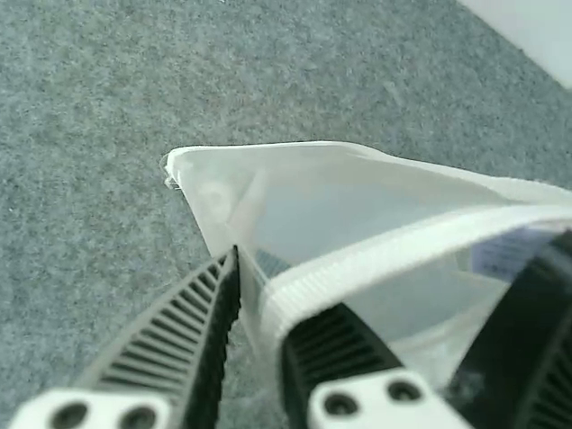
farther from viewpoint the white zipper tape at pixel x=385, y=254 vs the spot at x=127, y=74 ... the spot at x=127, y=74
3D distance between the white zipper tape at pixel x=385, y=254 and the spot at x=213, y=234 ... 165 millimetres
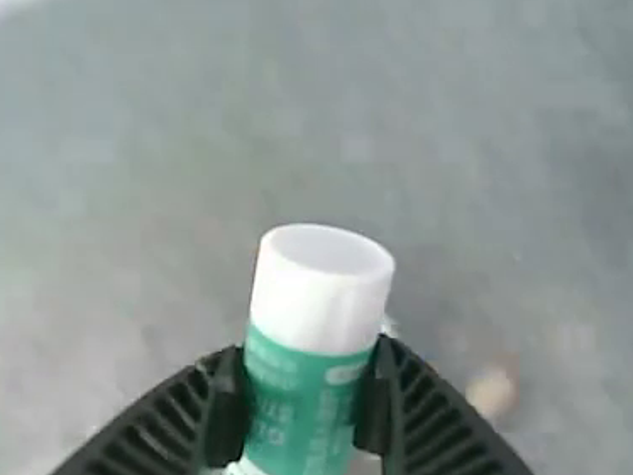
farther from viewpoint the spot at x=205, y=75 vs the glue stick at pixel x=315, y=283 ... the spot at x=205, y=75
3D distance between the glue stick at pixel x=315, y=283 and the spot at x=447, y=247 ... 226 millimetres
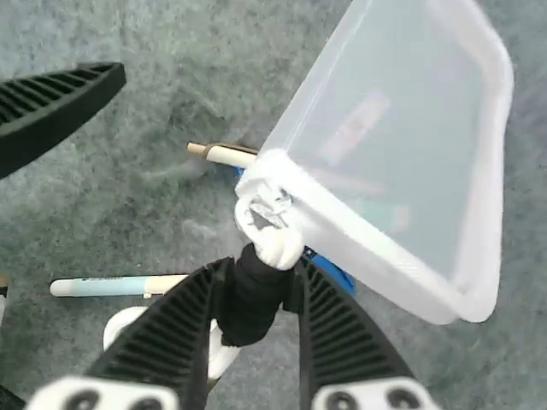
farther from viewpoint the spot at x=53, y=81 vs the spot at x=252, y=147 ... the spot at x=252, y=147
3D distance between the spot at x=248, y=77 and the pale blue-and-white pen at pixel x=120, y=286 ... 171 millimetres
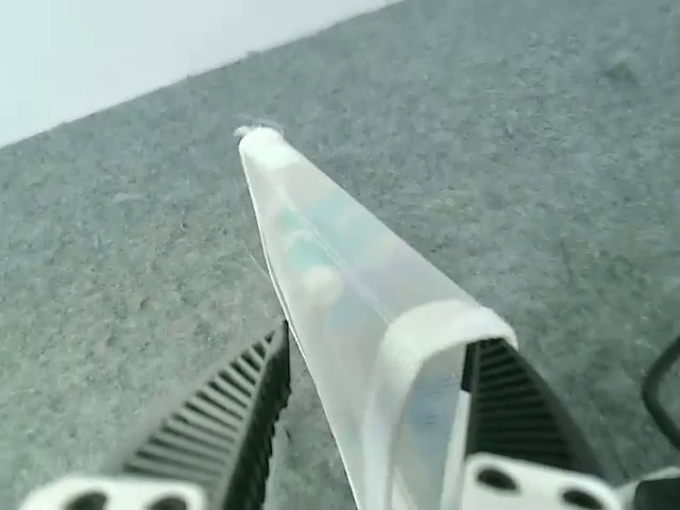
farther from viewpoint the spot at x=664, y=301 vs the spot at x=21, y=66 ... the spot at x=21, y=66
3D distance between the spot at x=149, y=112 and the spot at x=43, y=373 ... 229 millimetres
